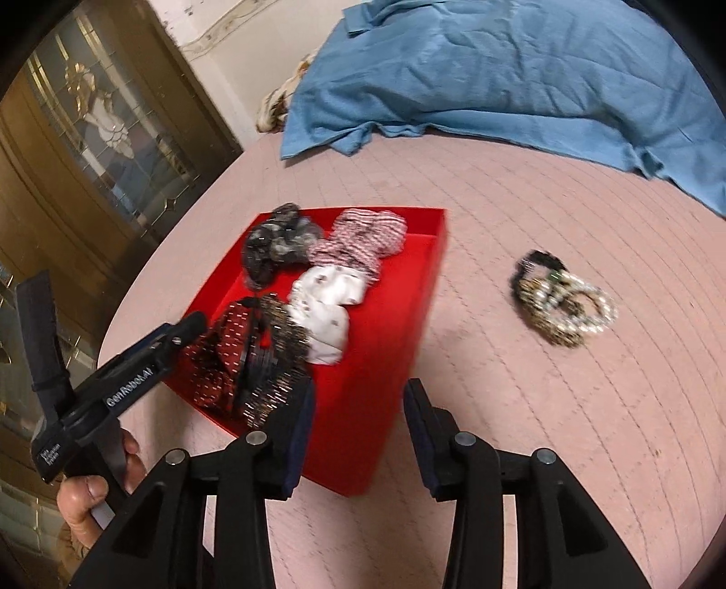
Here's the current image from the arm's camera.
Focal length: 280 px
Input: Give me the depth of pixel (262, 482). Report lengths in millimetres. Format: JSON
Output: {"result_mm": 63}
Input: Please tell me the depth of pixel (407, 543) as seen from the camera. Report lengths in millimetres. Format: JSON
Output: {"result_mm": 125}
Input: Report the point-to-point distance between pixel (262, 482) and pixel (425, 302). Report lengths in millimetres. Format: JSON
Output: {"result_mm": 162}
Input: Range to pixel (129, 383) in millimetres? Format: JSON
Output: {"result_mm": 112}
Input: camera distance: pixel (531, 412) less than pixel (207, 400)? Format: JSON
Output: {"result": true}
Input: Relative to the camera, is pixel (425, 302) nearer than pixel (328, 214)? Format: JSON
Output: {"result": true}
